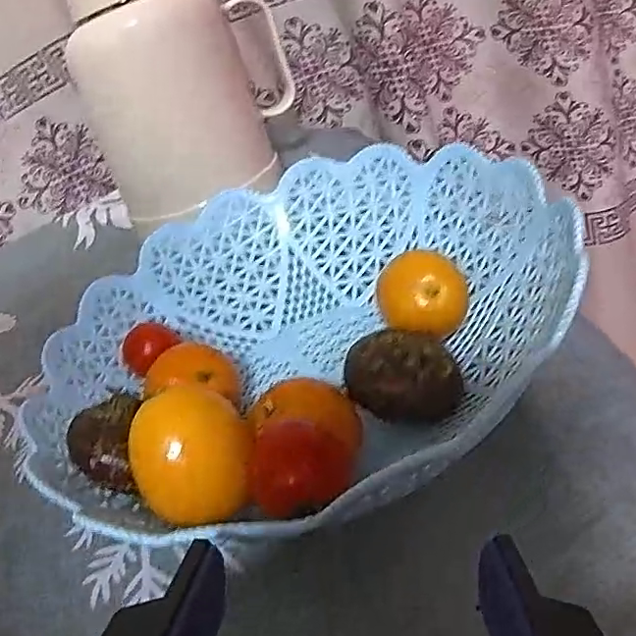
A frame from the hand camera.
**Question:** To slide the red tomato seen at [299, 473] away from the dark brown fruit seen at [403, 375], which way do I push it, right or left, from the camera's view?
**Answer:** Left.

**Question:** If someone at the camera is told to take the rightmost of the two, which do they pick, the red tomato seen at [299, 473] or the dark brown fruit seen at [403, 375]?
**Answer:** The dark brown fruit.

